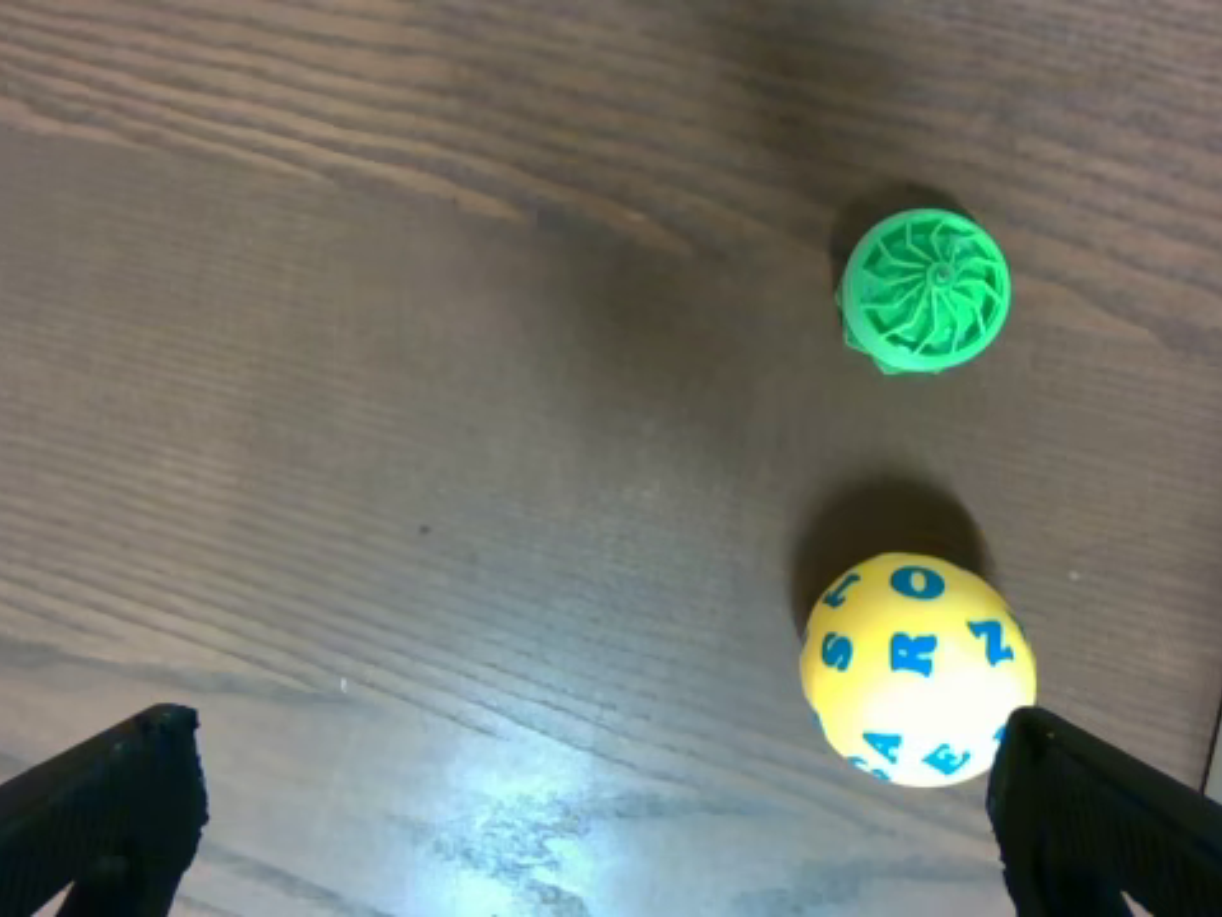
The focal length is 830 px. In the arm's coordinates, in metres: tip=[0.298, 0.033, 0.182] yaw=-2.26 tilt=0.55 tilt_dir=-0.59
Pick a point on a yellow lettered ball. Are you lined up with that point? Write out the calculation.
Yellow lettered ball: at (920, 663)
Spot straight below the gripper: (614, 609)
Error right in the picture ≈ 0.082 m
Error up in the picture ≈ -0.007 m
Picture right, in the arm's axes = (cos(yaw), sin(yaw)) = (cos(-2.26), sin(-2.26)) = (-0.636, -0.772)
Picture up, in the arm's axes = (-sin(yaw), cos(yaw)) = (0.772, -0.636)
Move = error right × picture right + error up × picture up = 0.082 × (-0.636, -0.772) + (-0.007) × (0.772, -0.636) = (-0.058, -0.059) m
Target = tip + move = (0.298, 0.033) + (-0.058, -0.059) = (0.240, -0.026) m
Distance to move = √((-0.058)² + (-0.059)²) = 0.083 m
Lined up (within 0.02 m)? 0.083 ≥ 0.02, so no
